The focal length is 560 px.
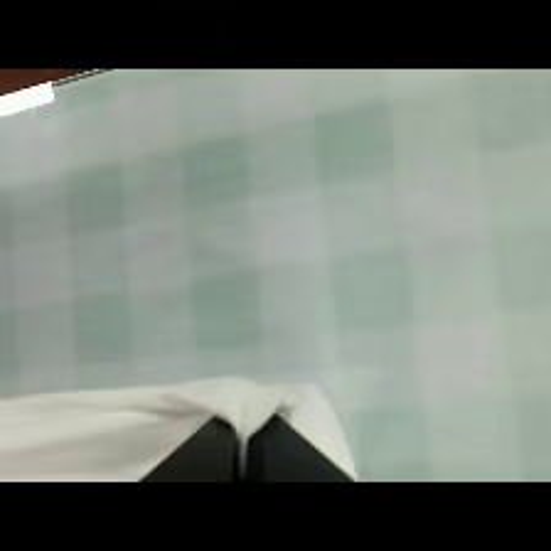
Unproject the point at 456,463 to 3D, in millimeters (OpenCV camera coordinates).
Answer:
(105, 76, 273)

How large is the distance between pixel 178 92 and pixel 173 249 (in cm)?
9.7

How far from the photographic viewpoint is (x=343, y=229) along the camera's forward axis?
1.000 ft

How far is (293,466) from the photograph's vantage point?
0.457ft

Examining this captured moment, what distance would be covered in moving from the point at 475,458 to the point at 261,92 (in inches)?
9.00

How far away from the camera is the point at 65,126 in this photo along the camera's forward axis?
36.1cm

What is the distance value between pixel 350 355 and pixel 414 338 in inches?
1.31

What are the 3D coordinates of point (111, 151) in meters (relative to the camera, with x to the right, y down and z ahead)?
(-0.079, -0.097, 0.350)

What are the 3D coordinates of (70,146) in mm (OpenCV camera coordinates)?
(-107, -103, 359)

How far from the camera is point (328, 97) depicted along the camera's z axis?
316 mm

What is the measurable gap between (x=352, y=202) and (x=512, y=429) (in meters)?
0.138

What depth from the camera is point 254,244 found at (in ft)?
1.043

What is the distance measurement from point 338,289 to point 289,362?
48mm

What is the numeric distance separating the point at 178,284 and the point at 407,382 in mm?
138

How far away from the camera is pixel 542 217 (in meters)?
0.277

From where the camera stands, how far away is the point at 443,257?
0.943 ft

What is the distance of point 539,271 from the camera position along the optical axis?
274 millimetres

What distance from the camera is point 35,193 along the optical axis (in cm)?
36.3
